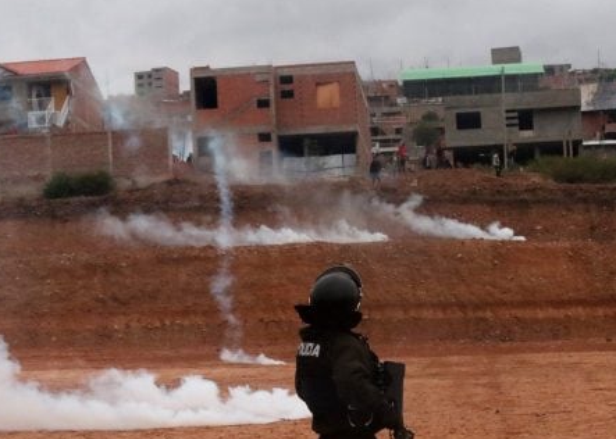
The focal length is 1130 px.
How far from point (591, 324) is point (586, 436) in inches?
864

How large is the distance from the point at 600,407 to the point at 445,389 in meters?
5.12

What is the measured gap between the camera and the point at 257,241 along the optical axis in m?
45.7

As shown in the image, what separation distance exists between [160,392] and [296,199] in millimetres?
29512

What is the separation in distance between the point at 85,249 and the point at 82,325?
10.3 meters

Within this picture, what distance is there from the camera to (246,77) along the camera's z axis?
62.3 meters

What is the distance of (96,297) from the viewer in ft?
121

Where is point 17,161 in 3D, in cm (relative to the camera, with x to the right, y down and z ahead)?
(-1397, -278, 5419)

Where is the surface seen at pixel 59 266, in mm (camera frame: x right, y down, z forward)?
(-8636, 1613, 39028)

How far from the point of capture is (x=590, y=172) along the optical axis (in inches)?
2166

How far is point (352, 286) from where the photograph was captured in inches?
281

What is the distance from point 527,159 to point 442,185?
2382cm

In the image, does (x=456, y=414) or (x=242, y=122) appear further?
(x=242, y=122)

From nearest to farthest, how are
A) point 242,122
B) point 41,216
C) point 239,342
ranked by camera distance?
1. point 239,342
2. point 41,216
3. point 242,122

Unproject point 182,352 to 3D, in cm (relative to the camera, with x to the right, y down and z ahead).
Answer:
(-373, 396, 3359)

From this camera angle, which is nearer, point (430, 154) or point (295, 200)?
point (295, 200)

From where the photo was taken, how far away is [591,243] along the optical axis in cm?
4077

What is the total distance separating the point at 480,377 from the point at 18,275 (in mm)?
19652

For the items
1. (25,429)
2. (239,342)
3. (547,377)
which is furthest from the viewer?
(239,342)

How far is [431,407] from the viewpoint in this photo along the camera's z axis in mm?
18879

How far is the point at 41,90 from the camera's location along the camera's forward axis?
64.4 meters

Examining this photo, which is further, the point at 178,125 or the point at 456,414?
the point at 178,125

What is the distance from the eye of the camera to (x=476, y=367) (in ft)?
88.2
